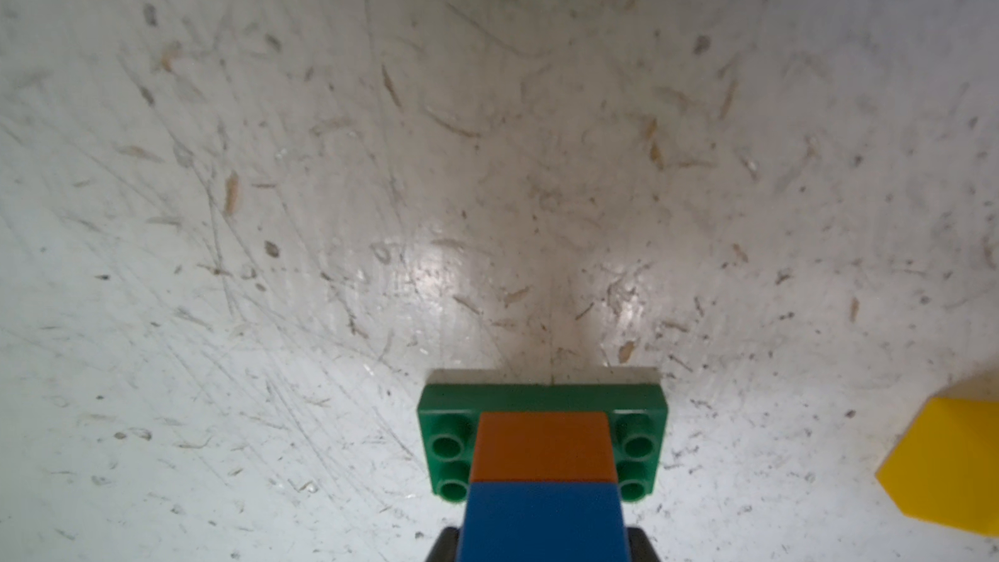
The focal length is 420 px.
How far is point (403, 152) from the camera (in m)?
0.083
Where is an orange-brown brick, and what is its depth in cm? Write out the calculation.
Position in the image: (530, 447)
Endpoints: (475, 447), (612, 447)
Size in the image = 612 − 475 = 137 px
Actual size ≈ 3.0 cm
Depth = focal length × actual size ÷ size in the image = 420 × 3.0 ÷ 137 = 9.2 cm
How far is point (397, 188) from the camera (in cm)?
8.6
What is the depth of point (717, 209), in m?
0.088
